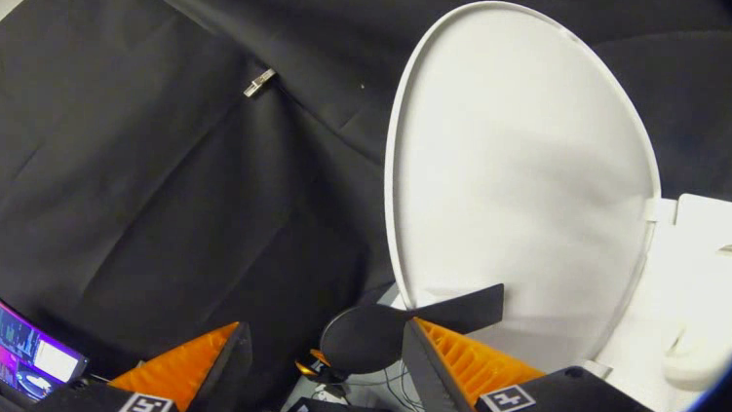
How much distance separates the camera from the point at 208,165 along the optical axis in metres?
0.796

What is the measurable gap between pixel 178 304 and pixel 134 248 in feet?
0.761

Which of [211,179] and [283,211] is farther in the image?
[283,211]

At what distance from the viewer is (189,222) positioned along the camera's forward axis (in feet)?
2.563

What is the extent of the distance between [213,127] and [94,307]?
70.7cm

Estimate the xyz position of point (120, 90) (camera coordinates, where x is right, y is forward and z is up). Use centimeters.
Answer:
(-65.0, 61.8, 36.4)

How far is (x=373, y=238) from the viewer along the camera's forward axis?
1208mm

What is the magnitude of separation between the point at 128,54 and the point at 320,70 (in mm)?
578

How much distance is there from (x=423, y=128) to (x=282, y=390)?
127.8 centimetres

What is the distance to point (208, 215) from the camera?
812 mm

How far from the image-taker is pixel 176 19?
2.209 ft

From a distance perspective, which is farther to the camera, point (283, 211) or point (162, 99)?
point (283, 211)

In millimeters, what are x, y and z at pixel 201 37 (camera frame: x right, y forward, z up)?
(-465, 721, 573)

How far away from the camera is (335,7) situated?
23.43 inches

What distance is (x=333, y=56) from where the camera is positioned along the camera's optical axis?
2.590ft

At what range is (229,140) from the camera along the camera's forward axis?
32.54 inches

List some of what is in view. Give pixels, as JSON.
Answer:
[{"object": "toilet lid", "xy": [523, 169]}]
